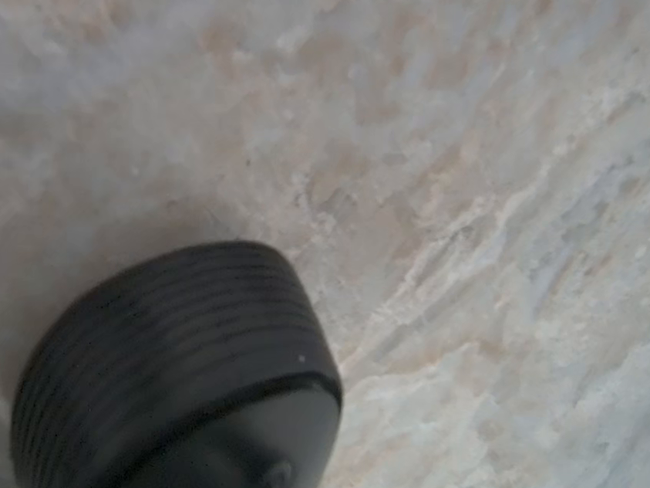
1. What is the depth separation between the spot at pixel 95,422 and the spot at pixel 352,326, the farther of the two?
Along the viewing axis, the spot at pixel 352,326 lies beyond the spot at pixel 95,422 by 69 millimeters.
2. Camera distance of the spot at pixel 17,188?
In camera coordinates, the spot at pixel 17,188 has a depth of 73 millimeters.
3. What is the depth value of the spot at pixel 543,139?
Measured from the camera, the spot at pixel 543,139 is 156 millimeters away.
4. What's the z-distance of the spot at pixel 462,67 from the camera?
The picture puts the spot at pixel 462,67 at a depth of 125 millimeters.
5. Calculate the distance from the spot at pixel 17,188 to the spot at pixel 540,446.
The spot at pixel 540,446 lies at a distance from the spot at pixel 17,188 of about 245 millimeters.
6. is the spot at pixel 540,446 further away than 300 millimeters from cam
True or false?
false
